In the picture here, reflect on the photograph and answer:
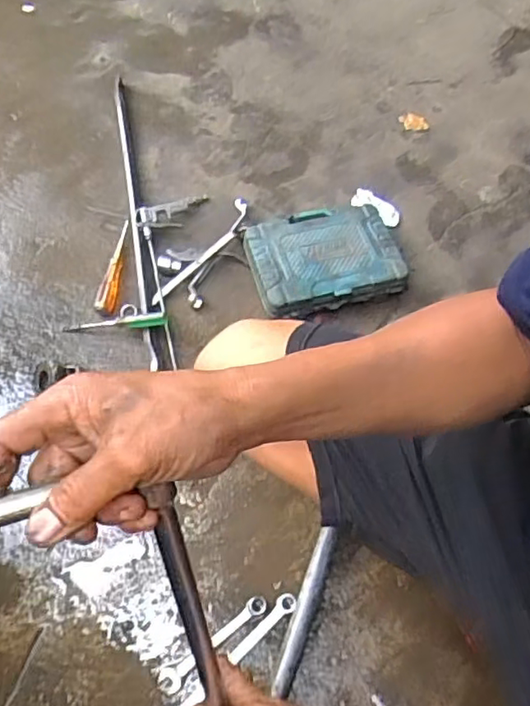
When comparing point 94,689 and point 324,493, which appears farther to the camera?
point 94,689

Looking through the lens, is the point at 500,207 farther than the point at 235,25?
No

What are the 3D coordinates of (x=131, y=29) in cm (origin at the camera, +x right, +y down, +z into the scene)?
(-29.9, -72.8, 129.7)

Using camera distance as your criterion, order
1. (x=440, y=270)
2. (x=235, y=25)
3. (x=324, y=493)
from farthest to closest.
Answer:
(x=235, y=25)
(x=440, y=270)
(x=324, y=493)

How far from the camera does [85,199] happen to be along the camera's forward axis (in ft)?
3.467

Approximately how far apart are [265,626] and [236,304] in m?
0.475

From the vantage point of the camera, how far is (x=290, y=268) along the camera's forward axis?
928 mm

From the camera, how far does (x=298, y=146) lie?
3.736ft

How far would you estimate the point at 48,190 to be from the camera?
42.07 inches

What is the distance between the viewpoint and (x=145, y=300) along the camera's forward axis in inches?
37.38

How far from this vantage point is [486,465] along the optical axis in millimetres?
471

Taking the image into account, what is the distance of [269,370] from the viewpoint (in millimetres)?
341

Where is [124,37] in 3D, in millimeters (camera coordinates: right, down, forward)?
(-310, -697, 1276)

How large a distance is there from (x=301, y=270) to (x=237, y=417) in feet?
2.084

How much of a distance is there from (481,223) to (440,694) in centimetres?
75.8

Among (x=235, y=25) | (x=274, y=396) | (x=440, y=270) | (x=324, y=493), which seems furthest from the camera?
(x=235, y=25)

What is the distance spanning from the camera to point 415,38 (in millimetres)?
1350

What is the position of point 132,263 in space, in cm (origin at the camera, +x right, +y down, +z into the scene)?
(-21.9, -15.0, 97.9)

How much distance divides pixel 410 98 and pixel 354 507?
3.256 ft

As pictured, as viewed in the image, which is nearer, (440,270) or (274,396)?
(274,396)

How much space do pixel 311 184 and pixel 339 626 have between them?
0.735 meters

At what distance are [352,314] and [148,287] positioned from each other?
1.089ft

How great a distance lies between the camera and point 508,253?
1.014 meters
